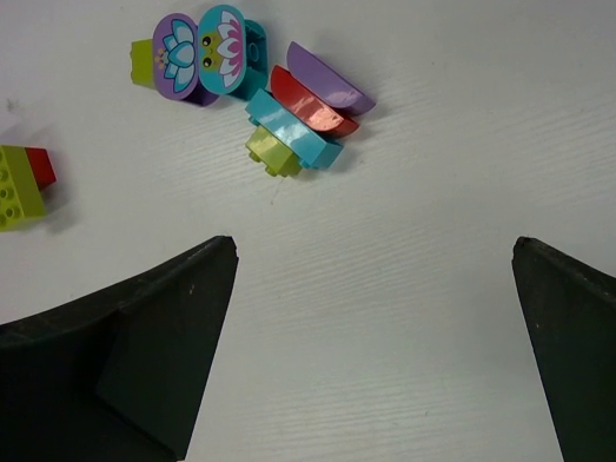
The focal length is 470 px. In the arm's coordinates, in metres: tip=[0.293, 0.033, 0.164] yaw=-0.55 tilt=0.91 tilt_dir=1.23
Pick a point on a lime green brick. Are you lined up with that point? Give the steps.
Lime green brick: pixel (20, 202)
Where the gripper would land if lowered vertically: (440, 218)
Gap right in the picture ~ -0.322 m
Gap up in the picture ~ 0.011 m
Picture right, in the arm's axes = (cos(yaw), sin(yaw)) = (cos(-0.55), sin(-0.55)) = (0.853, -0.523)
Picture up, in the arm's axes = (-sin(yaw), cos(yaw)) = (0.523, 0.853)
Move = gap right * picture right + gap up * picture up = -0.322 * (0.853, -0.523) + 0.011 * (0.523, 0.853) = (-0.269, 0.178) m
New position = tip + move = (0.293, 0.033) + (-0.269, 0.178) = (0.024, 0.211) m
Length of the move = sqrt((-0.269)**2 + 0.178**2) = 0.323 m
Lined up (within 0.02 m)? 0.323 >= 0.02, so no
